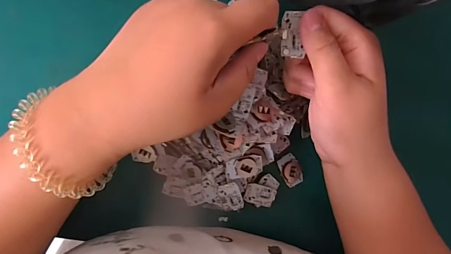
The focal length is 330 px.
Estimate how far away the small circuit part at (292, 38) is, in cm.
21.9
